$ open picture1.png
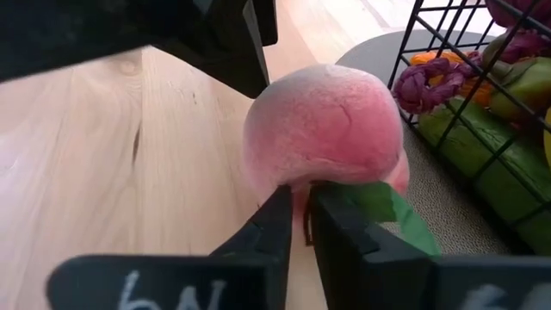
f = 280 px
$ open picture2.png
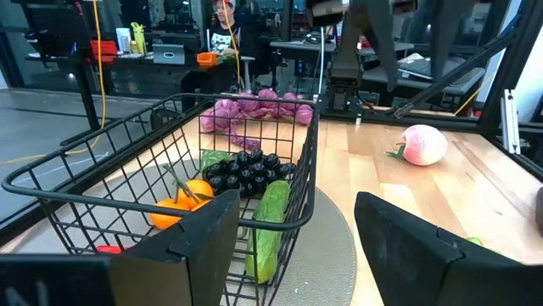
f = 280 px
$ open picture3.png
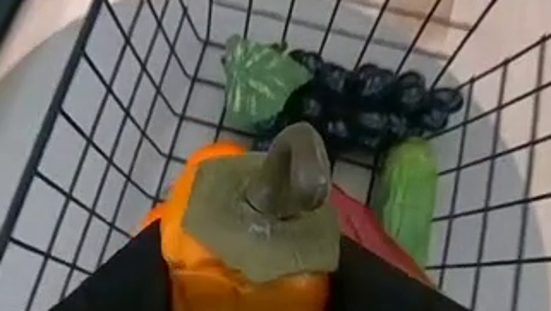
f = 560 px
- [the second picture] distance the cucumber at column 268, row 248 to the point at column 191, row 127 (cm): 45
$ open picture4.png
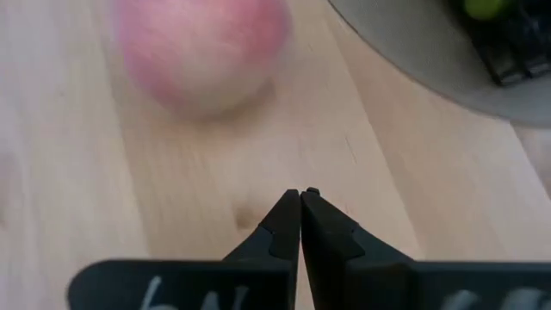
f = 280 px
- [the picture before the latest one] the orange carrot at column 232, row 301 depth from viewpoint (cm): 8
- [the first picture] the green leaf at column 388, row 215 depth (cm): 9
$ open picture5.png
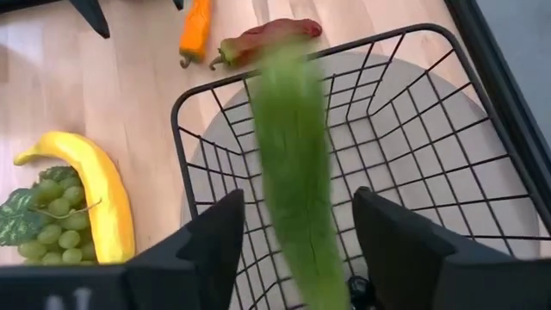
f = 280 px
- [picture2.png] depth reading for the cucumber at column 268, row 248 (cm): 29
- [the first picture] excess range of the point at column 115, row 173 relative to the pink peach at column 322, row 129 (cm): 6
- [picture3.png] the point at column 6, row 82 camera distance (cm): 36
